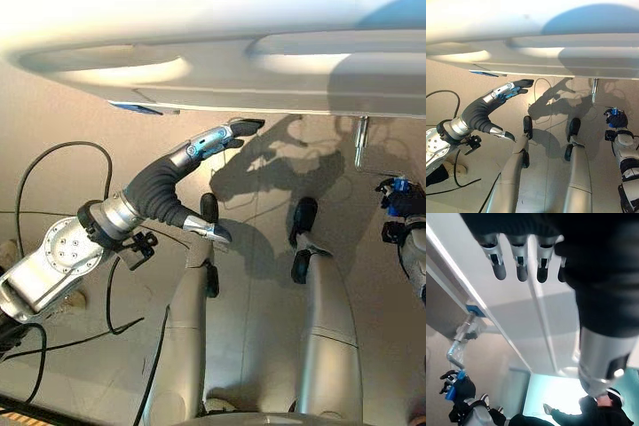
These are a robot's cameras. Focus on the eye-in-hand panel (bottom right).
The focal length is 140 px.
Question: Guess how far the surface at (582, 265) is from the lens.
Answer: 5.4 centimeters.

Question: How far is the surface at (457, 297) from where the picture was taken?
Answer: 59.9 centimeters.

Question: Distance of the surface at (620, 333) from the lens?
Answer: 6.3 centimeters.

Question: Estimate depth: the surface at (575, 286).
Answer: 6.1 centimeters.

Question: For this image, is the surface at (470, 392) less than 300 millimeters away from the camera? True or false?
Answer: False.

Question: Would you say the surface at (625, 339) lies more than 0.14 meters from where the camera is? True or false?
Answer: False.

